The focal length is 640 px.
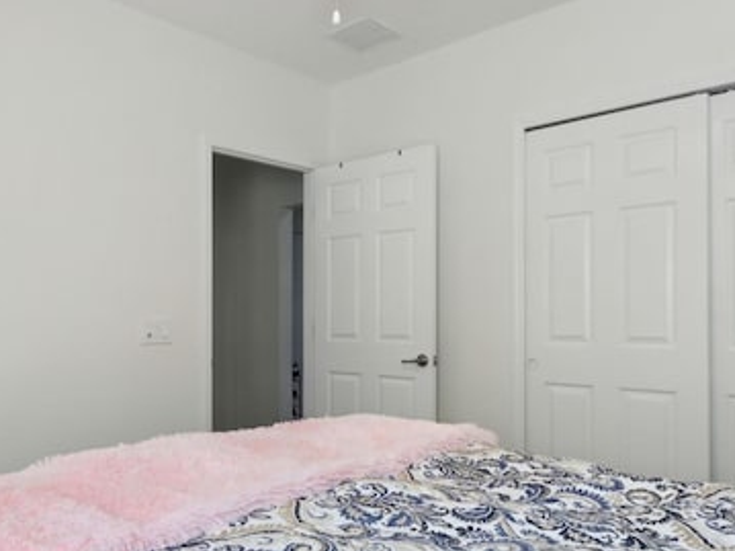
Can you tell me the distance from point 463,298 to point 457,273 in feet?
0.45

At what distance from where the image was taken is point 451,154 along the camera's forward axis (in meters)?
3.60

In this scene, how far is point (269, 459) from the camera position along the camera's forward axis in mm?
1595

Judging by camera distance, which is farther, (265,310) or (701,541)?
(265,310)

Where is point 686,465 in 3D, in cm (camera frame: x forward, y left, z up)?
(283, -132, -80)

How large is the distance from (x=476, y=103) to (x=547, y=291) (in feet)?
3.47

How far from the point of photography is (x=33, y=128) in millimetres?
2630

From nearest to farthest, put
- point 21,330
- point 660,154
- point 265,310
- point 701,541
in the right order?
1. point 701,541
2. point 21,330
3. point 660,154
4. point 265,310

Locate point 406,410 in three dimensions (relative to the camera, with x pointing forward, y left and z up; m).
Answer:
(3.51, -0.20, -0.74)

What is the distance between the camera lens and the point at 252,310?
5.19 meters

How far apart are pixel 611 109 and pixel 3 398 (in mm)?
2933

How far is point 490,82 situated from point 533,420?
1724mm

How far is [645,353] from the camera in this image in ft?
9.75

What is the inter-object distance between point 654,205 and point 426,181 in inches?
43.2

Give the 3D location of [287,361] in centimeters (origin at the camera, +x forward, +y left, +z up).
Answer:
(511, 66, -70)

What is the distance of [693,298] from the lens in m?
2.88

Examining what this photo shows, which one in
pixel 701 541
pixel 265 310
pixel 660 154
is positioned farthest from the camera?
pixel 265 310

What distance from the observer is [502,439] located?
3.29 meters

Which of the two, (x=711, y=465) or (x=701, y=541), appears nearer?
(x=701, y=541)

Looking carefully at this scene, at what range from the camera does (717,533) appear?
50.3 inches

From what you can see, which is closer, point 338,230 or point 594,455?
point 594,455

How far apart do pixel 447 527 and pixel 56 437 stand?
203cm

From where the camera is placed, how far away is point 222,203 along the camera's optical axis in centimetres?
537
